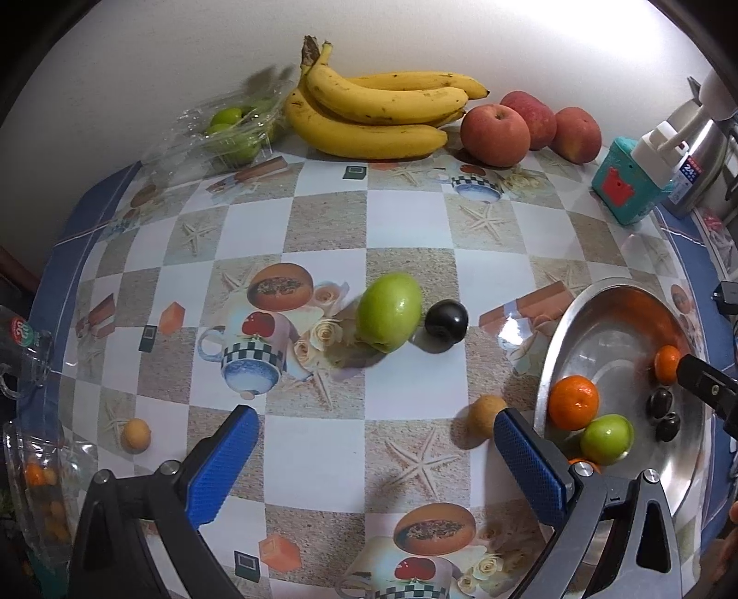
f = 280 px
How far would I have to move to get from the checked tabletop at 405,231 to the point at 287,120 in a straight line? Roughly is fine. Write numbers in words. Eighteen centimetres.
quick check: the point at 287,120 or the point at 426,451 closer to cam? The point at 426,451.
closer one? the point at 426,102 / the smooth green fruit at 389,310 The smooth green fruit at 389,310.
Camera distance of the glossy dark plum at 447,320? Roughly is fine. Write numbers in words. Seventeen centimetres.
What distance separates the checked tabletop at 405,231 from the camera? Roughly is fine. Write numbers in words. Twenty-one centimetres.
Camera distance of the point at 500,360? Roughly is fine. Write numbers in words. Eighteen centimetres.
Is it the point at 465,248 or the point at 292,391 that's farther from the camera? The point at 465,248.
